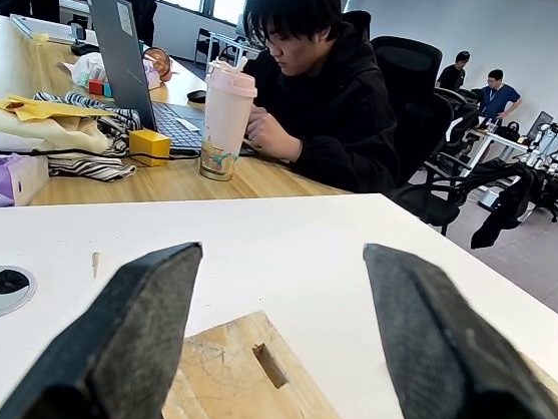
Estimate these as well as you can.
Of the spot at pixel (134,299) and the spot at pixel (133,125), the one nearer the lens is the spot at pixel (134,299).
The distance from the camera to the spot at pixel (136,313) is 0.06 meters.
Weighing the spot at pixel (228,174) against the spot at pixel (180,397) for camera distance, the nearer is the spot at pixel (180,397).
